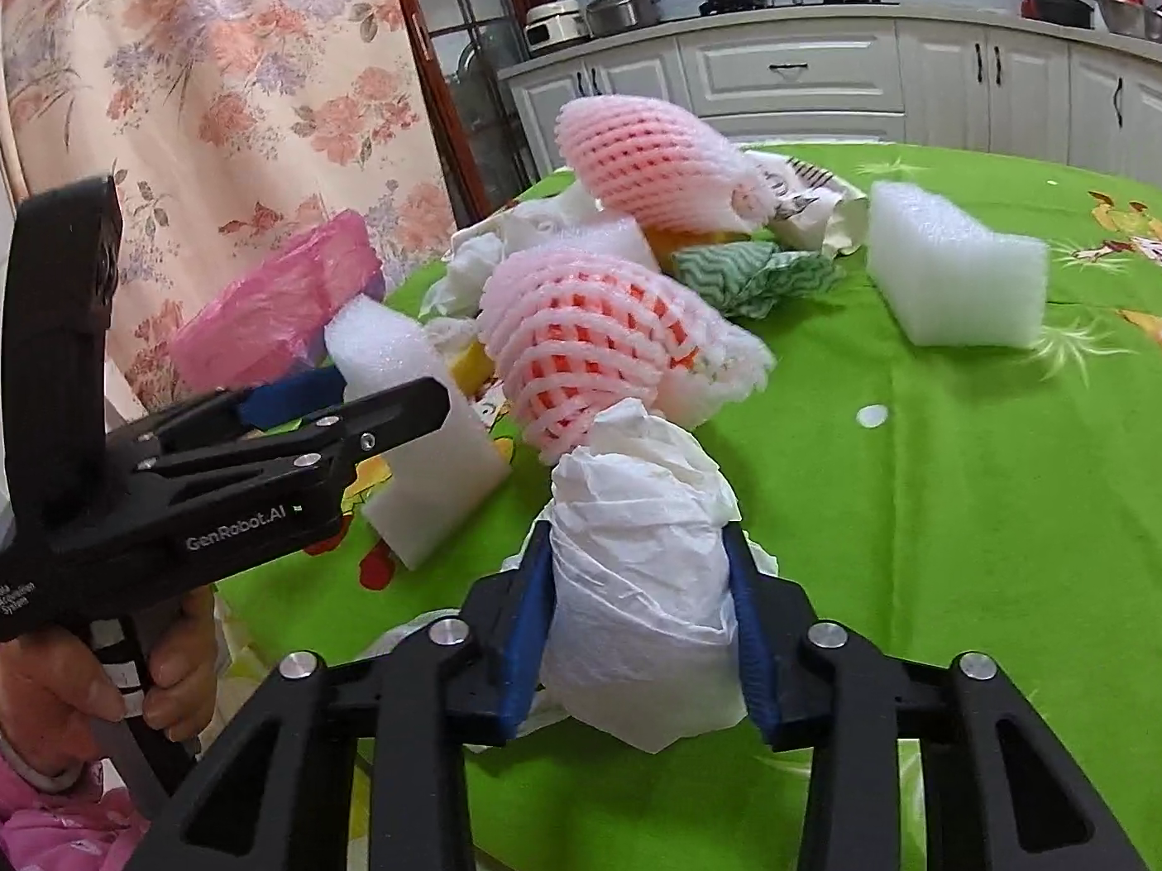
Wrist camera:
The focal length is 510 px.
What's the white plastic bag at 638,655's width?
3.6 cm
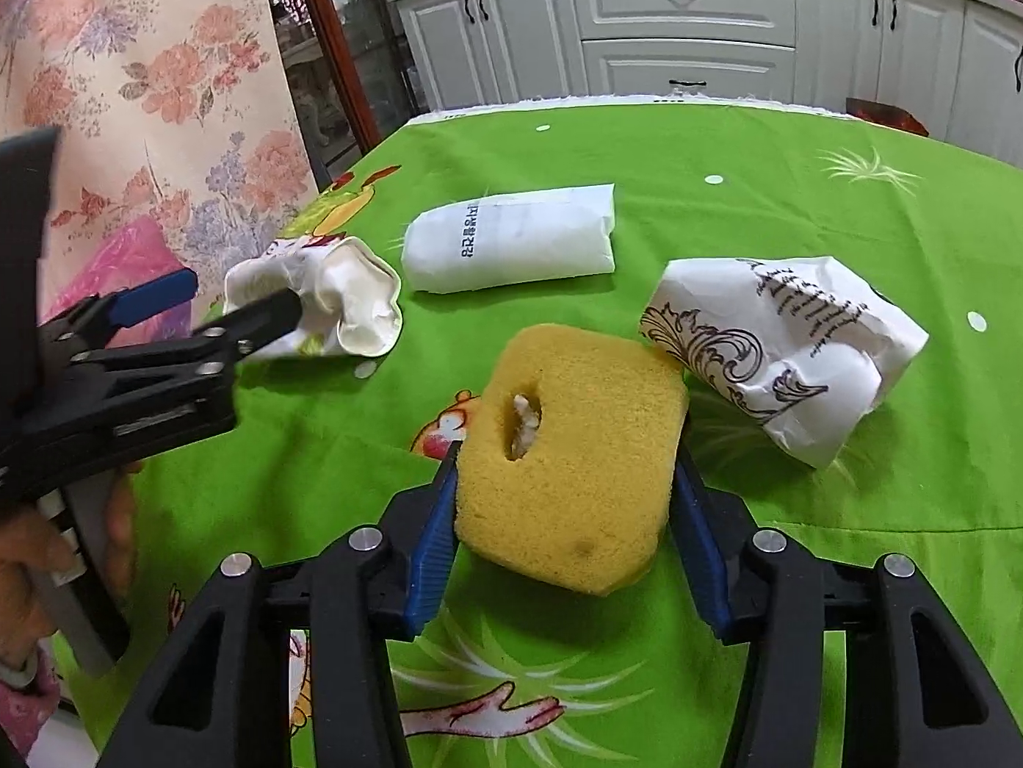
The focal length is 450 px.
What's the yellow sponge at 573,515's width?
5.0 cm
